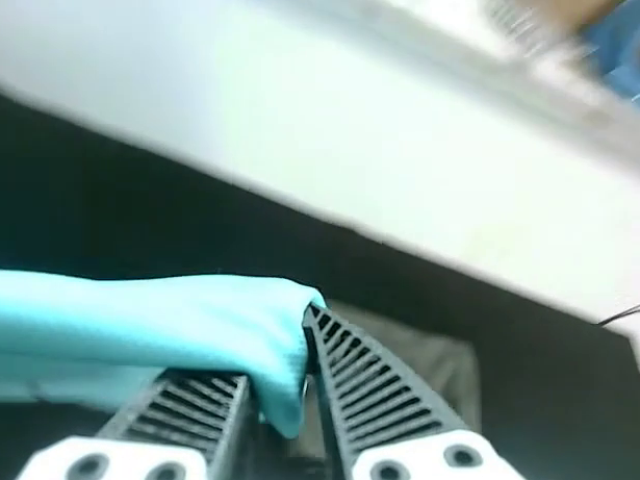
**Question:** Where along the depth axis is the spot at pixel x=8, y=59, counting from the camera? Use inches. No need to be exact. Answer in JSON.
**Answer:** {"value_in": 20}

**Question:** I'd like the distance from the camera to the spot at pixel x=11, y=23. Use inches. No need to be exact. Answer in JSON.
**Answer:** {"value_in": 21}

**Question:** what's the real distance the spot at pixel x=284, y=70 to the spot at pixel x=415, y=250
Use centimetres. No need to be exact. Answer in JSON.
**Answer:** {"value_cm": 28}

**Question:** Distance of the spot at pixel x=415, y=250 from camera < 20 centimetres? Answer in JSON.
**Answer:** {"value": false}

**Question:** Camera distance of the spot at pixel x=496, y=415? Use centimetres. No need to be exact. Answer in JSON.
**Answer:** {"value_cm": 47}

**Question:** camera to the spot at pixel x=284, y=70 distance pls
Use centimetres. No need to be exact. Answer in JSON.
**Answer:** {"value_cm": 60}

